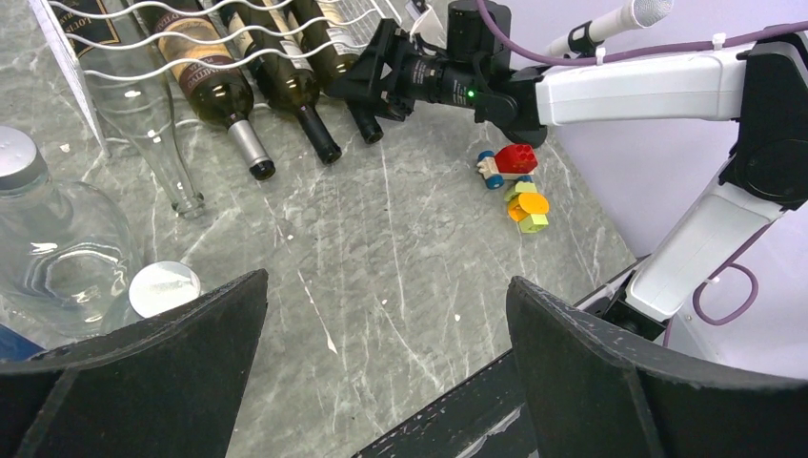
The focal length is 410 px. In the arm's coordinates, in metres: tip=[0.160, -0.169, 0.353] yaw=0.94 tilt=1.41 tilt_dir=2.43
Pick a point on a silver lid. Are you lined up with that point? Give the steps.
Silver lid: pixel (24, 166)
Spot straight below the gripper: (254, 394)
Gap right in the image ≈ -0.160 m
Gap up in the image ≈ 0.073 m
Image right, in the arm's axes = (cos(yaw), sin(yaw)) = (cos(0.94), sin(0.94)) = (0.590, 0.808)
Image up, in the arm's axes = (-sin(yaw), cos(yaw)) = (-0.808, 0.590)
Move = gap right · image right + gap up · image up = -0.160 · (0.590, 0.808) + 0.073 · (-0.808, 0.590) = (-0.153, -0.086) m
New position = tip + move = (0.160, -0.169) + (-0.153, -0.086) = (0.007, -0.255) m
Length of the move = √((-0.153)² + (-0.086)²) = 0.176 m
Lined up (within 0.02 m)? 0.176 ≥ 0.02, so no
